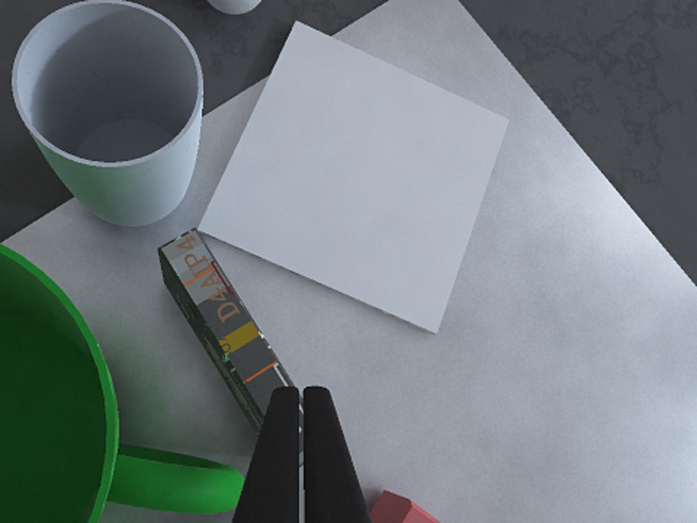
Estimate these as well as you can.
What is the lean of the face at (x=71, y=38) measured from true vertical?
~1 deg

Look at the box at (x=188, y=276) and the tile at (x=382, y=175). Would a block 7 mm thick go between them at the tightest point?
Yep

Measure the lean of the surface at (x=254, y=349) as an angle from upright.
~90 deg

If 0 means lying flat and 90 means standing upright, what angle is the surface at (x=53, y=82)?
~88 deg

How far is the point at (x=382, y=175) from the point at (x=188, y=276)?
~98 mm

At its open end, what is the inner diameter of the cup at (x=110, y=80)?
~45 mm

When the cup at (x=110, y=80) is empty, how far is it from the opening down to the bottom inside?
~63 mm

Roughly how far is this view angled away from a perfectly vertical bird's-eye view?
~19 deg

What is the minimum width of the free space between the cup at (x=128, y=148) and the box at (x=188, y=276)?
~17 mm

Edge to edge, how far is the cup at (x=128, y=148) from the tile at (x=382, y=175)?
~9 mm

